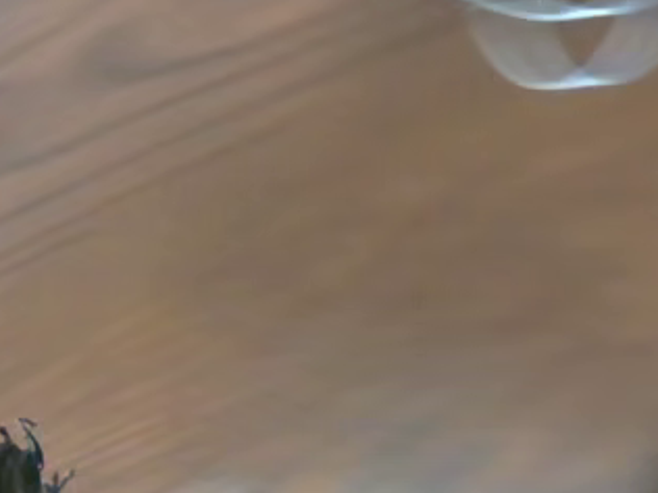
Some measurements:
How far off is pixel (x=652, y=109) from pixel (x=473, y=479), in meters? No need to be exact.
About 0.17 m
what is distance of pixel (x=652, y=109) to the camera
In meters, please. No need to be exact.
About 0.26 m
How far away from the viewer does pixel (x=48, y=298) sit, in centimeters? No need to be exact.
About 37 cm
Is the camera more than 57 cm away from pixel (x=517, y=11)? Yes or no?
No
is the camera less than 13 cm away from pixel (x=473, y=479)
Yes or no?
No
